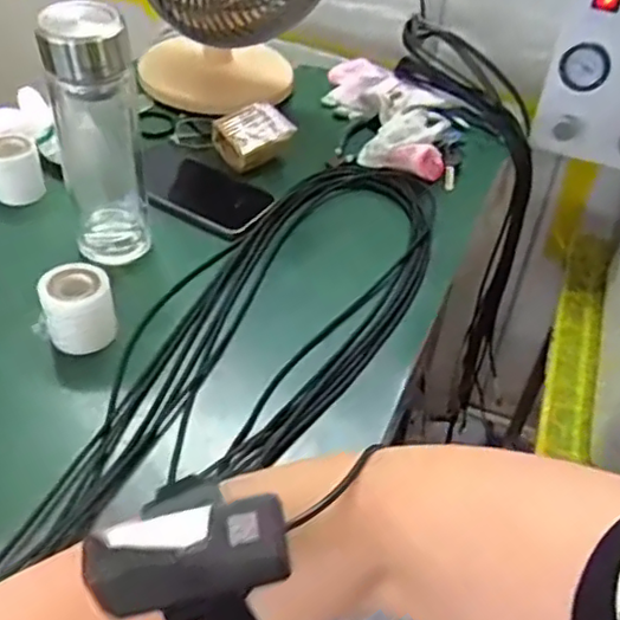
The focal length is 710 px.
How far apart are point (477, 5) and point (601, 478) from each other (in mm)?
903

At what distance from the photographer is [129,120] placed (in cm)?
61.5

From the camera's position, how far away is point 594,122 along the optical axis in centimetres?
89.8

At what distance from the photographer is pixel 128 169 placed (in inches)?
25.31

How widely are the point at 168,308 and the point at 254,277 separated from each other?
8.0 cm

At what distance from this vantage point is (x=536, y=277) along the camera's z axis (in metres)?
1.205

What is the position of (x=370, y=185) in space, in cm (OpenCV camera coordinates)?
(6.6, -13.2, 75.7)

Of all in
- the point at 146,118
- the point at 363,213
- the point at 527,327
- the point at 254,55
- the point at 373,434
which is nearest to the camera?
the point at 373,434

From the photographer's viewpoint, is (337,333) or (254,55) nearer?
(337,333)

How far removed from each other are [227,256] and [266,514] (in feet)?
1.392

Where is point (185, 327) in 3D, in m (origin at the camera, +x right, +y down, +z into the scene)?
(-0.104, 0.015, 0.608)

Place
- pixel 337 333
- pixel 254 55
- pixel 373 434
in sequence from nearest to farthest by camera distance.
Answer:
1. pixel 373 434
2. pixel 337 333
3. pixel 254 55

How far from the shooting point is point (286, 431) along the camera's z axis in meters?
0.533

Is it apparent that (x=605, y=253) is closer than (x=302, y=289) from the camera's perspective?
No

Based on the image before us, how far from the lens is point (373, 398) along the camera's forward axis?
1.894 feet

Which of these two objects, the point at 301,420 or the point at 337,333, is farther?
the point at 337,333

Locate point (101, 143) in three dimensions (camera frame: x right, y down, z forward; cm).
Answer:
(-17.7, -14.1, 62.8)

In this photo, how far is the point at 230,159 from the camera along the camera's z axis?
2.529 ft

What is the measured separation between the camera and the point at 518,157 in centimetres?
88.2

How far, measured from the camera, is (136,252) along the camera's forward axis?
2.212 ft

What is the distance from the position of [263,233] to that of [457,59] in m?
0.413

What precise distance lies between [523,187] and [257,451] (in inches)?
22.04

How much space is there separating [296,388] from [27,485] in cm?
29.5
